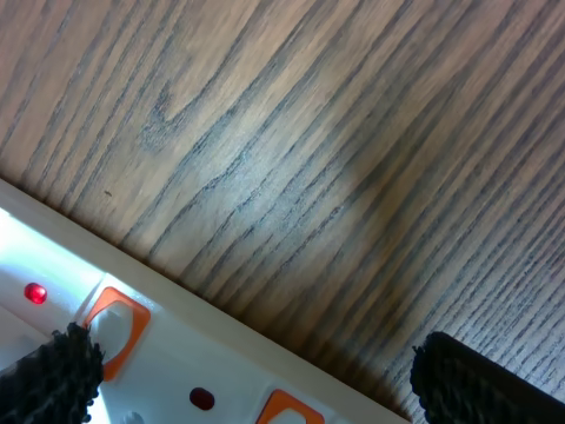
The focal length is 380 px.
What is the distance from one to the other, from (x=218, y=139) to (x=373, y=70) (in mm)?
49

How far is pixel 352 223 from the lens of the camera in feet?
0.370

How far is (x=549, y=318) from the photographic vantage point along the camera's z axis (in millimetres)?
109

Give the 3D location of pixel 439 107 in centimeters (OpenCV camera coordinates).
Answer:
(4.3, -2.9, 10.7)

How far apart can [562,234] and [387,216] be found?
0.046 meters

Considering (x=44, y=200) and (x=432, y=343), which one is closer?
(x=432, y=343)

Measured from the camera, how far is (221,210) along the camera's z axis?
117 millimetres

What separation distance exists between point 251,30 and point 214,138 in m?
0.033

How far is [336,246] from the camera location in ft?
0.374

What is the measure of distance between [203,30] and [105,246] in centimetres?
7.3

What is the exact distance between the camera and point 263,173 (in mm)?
115

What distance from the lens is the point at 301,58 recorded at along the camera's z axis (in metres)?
0.110

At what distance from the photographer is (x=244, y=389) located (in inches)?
3.89

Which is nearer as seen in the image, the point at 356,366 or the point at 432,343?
the point at 432,343

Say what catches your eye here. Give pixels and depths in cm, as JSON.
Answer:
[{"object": "small red light", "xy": [37, 292], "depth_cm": 10.2}, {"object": "orange-red rocker switch", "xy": [117, 330], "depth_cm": 10.1}]

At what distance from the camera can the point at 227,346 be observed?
10.2 cm

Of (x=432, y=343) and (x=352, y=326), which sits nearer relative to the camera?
(x=432, y=343)

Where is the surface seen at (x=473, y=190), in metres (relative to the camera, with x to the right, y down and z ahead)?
(0.053, -0.006, 0.108)
